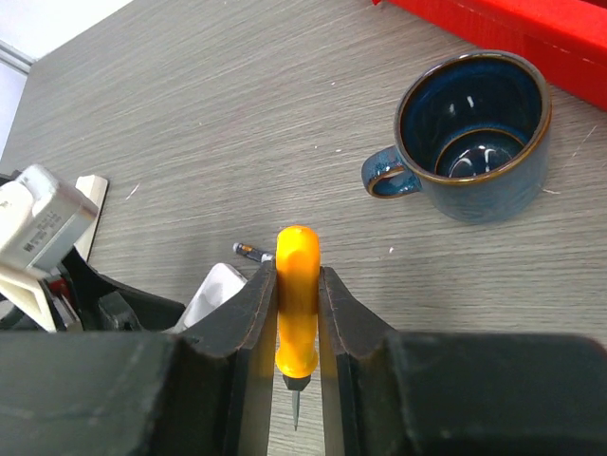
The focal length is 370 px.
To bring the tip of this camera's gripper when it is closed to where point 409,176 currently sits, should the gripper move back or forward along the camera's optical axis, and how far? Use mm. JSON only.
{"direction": "forward", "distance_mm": 46}

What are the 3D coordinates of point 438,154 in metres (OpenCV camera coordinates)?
(0.079, -0.043, 0.220)

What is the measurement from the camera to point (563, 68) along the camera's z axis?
0.19 m

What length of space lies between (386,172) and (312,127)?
14.2 cm

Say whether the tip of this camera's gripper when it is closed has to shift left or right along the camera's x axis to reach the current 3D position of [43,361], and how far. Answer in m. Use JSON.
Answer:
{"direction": "left", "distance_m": 0.020}

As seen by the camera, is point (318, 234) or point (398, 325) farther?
point (318, 234)

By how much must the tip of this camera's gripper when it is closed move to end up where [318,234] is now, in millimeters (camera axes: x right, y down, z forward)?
(13, -13, 127)

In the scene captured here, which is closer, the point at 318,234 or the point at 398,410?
the point at 398,410

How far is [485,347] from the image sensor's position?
33mm

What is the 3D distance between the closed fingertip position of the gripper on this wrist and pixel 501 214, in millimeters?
112

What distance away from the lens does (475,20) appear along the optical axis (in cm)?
21.1

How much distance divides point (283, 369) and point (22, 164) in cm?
65.7

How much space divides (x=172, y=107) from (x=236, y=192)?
0.546ft

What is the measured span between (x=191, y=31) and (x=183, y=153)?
170 mm

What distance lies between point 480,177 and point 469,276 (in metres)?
0.09

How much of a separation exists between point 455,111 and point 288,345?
0.15 metres

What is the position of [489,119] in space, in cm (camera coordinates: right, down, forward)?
(10.3, -6.0, 20.5)

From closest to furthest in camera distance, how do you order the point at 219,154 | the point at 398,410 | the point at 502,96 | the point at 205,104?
the point at 398,410 → the point at 502,96 → the point at 219,154 → the point at 205,104

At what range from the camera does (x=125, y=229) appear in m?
0.40

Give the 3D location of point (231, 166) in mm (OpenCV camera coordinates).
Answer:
(-68, -56, 345)

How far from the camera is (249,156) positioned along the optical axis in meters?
0.34

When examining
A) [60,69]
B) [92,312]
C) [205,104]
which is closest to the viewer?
[92,312]

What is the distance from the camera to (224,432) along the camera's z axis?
0.187 feet

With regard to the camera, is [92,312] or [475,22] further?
[92,312]

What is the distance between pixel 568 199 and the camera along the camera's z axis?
0.657 feet

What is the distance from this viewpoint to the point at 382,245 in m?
0.25

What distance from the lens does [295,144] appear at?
1.023ft
